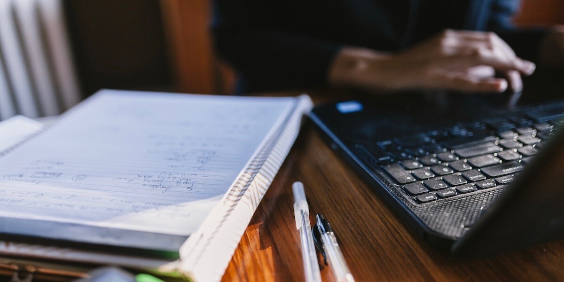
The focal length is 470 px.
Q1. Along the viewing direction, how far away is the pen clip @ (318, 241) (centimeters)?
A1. 29.0

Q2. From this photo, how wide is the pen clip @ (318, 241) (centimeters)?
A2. 0.5

